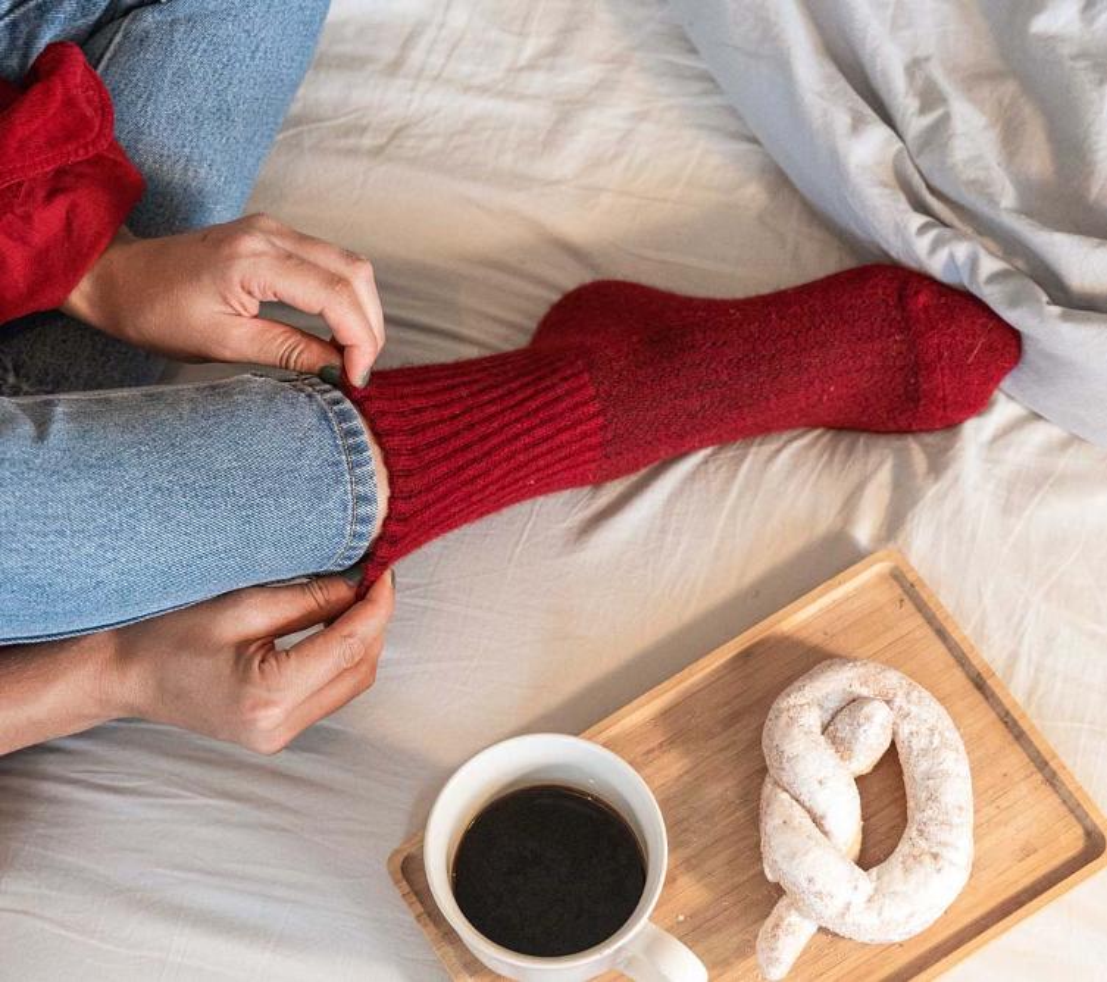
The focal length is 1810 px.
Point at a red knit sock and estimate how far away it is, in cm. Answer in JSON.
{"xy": [674, 390], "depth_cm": 85.8}
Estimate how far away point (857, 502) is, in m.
0.865
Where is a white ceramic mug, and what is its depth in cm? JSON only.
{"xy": [588, 778], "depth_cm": 74.6}
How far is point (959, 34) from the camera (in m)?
0.882
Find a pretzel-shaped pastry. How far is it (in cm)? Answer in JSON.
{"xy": [831, 809], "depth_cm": 75.4}
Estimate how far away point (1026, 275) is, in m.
0.858
